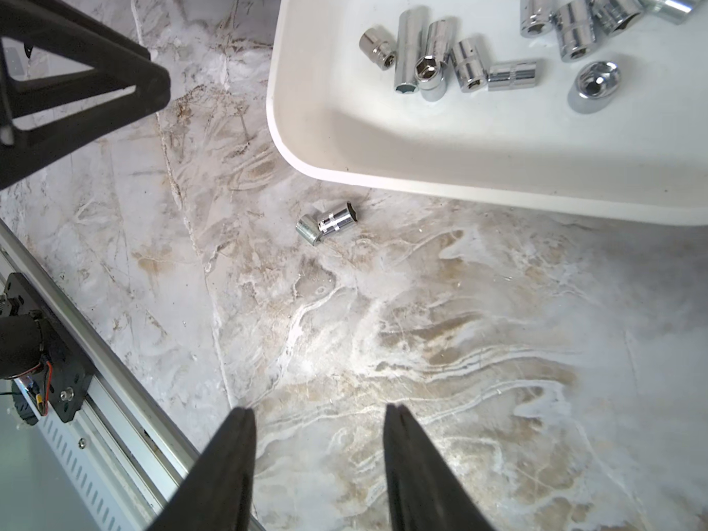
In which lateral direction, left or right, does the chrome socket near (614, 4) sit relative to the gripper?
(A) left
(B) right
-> B
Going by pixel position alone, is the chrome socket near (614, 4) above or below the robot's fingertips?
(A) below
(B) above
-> B
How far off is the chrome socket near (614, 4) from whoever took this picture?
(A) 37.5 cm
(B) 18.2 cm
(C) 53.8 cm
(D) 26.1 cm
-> B
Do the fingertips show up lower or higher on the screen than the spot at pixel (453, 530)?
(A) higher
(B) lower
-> A
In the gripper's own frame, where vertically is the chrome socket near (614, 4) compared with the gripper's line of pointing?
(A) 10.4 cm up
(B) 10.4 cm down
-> A
